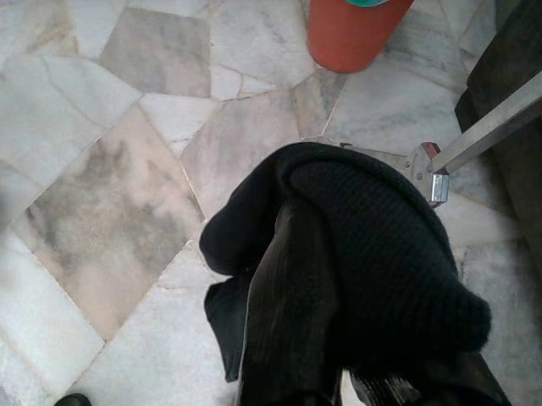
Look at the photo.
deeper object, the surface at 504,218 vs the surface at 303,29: surface at 303,29
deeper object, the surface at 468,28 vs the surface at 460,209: surface at 468,28
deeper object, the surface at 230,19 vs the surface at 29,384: surface at 230,19
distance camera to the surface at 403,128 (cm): 85.0
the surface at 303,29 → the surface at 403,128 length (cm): 38.1
